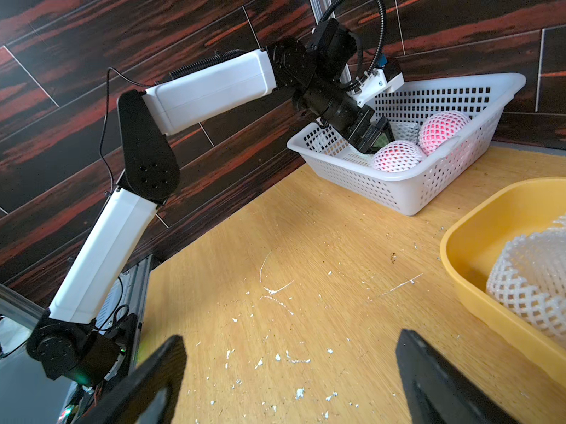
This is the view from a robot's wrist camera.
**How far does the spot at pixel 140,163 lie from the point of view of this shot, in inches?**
12.5 in

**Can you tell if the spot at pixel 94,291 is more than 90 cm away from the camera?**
no

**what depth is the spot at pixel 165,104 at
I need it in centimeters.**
31.1 cm

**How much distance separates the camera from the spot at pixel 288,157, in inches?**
30.0 in

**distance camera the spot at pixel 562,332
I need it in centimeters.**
16.8 cm

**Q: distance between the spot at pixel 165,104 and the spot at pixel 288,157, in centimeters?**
48.3 cm

